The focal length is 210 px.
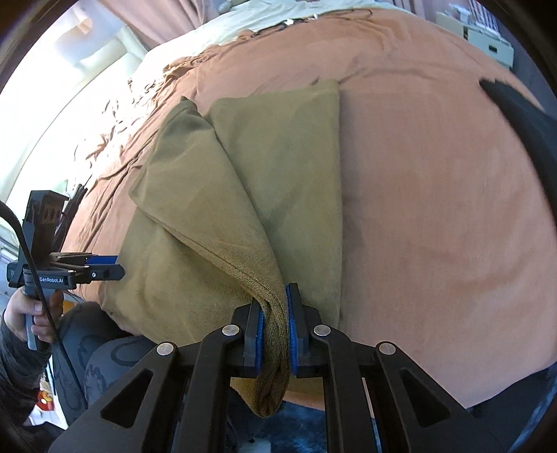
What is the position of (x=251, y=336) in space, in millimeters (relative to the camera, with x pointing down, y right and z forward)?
(40, -10, 83)

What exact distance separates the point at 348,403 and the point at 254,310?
0.206 ft

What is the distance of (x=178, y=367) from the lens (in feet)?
0.220

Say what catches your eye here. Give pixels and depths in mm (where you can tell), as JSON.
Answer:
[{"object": "cable", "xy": [288, 21]}, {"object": "ribbed cuff", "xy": [273, 348], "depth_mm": 96}]

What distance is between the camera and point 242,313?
10.3cm

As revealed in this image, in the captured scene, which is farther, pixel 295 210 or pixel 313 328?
pixel 295 210

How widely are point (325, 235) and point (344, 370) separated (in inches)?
4.74

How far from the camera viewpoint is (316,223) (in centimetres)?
17.5

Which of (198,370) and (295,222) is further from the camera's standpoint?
(295,222)

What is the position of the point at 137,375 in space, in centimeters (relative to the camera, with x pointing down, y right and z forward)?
(4.8, -4.8, 5.4)

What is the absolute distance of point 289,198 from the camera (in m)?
0.183

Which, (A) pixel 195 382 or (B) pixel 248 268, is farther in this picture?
(B) pixel 248 268

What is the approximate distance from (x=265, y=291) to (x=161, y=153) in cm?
20.5

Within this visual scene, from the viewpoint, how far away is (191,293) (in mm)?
172

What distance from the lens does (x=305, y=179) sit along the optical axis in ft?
0.613

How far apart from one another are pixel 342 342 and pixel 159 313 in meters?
0.173

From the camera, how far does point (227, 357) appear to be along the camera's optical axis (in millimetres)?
74

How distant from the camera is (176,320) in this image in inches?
6.75
